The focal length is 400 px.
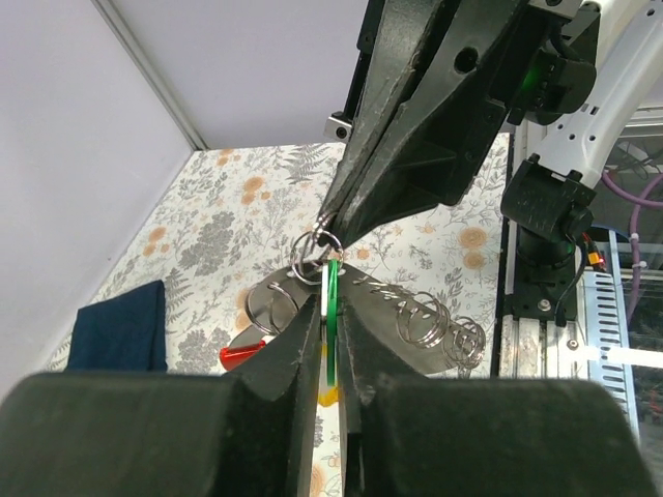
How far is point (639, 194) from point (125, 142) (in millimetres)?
918

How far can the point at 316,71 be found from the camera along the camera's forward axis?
766 mm

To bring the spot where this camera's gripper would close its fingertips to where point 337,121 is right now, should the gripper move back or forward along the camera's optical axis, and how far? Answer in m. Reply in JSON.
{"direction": "forward", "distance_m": 0.055}

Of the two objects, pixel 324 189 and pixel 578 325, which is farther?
pixel 324 189

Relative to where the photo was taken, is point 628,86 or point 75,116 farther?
point 75,116

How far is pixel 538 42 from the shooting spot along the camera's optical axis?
0.161 metres

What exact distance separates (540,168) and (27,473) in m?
0.478

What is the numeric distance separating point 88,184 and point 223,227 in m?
0.270

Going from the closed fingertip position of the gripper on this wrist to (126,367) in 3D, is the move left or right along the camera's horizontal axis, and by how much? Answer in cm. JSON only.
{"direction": "left", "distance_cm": 30.6}

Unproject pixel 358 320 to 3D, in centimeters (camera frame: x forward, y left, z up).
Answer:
(11.9, -0.7, -2.0)

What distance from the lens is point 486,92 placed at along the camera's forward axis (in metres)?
0.161

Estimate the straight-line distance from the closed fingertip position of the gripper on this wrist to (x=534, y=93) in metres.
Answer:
0.210

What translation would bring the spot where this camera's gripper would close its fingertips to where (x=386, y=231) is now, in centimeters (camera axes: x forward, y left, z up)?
(49.1, -8.8, 5.4)

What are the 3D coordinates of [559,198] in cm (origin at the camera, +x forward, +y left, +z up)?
(41.2, -23.3, 5.8)

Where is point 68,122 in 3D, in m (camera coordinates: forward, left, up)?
(0.721, 0.479, 0.238)

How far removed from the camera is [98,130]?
2.544ft

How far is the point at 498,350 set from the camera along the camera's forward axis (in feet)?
1.579

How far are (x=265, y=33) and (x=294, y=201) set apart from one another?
0.311 metres

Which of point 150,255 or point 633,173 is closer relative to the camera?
point 633,173

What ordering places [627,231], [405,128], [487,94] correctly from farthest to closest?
[627,231] → [487,94] → [405,128]

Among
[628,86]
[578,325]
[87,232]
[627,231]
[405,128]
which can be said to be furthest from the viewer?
[87,232]

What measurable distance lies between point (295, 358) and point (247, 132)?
3.027 ft

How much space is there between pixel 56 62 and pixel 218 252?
1.418 feet

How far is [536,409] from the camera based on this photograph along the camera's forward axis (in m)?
0.033

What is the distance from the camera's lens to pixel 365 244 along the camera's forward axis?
637 millimetres

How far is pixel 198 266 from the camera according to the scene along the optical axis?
0.720 metres

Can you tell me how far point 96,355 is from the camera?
61.9 cm
